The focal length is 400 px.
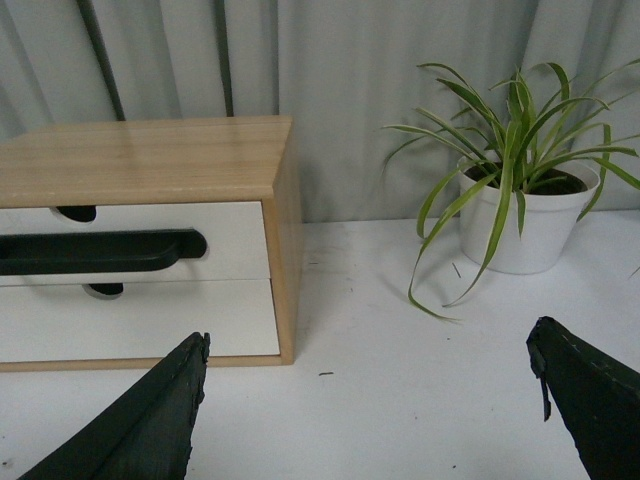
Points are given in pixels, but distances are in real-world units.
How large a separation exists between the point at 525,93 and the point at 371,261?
1.025ft

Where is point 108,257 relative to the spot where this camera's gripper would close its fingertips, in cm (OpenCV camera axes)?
(-18.2, -1.2, 22.4)

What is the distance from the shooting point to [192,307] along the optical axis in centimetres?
38.9

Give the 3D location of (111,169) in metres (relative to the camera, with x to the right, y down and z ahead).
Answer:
(-0.197, -0.071, 0.373)

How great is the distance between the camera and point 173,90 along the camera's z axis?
22.64 inches

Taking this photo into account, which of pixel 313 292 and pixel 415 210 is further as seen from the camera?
pixel 415 210

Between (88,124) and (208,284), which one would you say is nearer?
(208,284)

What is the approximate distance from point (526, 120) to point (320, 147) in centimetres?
29.2

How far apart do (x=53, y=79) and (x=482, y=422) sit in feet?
2.23

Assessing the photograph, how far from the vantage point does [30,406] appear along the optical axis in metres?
0.40

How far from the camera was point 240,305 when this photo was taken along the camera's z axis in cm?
38.8

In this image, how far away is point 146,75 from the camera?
1.829ft

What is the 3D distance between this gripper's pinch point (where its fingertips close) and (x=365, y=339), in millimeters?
383

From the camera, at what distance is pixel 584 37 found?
550 millimetres

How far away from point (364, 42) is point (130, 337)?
47.6 cm

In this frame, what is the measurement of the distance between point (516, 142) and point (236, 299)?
0.40 meters

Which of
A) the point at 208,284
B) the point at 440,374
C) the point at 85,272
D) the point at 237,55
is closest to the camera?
the point at 85,272

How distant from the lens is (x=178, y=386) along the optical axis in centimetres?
8.8

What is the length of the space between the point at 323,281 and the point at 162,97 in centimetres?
35.6

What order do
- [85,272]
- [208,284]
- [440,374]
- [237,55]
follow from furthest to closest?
[237,55], [440,374], [208,284], [85,272]

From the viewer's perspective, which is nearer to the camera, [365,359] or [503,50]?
[365,359]

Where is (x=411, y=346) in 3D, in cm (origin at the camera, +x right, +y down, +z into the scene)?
(10.5, 11.7, 45.7)

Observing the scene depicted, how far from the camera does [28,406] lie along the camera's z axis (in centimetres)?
40.0

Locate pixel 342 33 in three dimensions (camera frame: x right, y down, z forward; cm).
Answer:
(3.0, -28.8, 53.9)

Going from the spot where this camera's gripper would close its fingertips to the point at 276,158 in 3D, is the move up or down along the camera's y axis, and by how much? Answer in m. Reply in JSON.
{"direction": "up", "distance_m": 0.105}

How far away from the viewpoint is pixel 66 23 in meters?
0.52

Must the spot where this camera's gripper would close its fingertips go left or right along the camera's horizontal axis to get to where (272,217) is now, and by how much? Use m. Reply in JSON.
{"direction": "left", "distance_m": 0.048}
